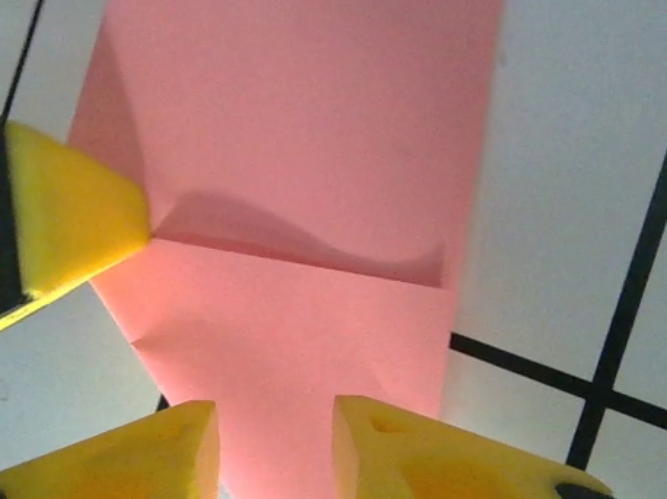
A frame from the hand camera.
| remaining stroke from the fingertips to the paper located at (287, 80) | 93 mm. |
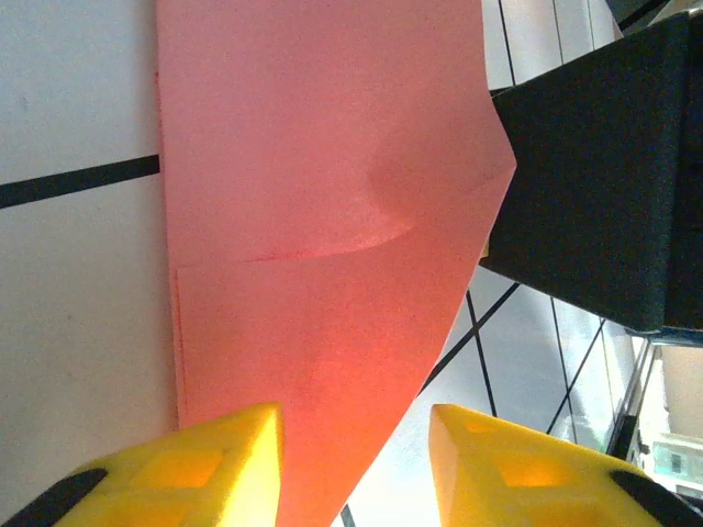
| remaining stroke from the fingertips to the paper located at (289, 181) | 49 mm. |
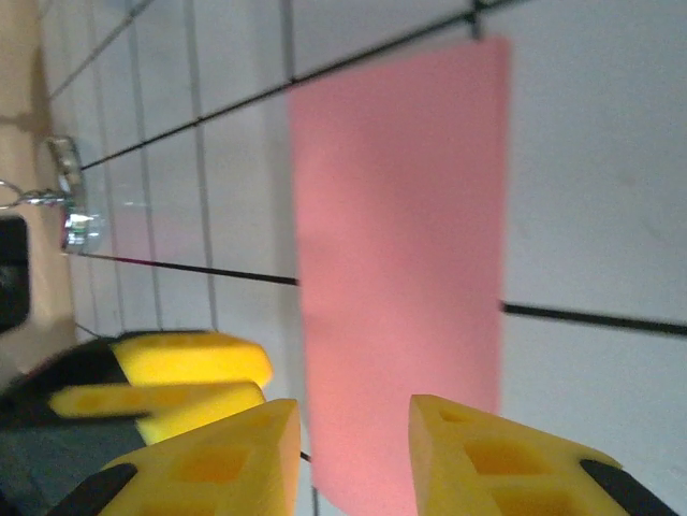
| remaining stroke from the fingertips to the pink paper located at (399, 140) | 105 mm. |
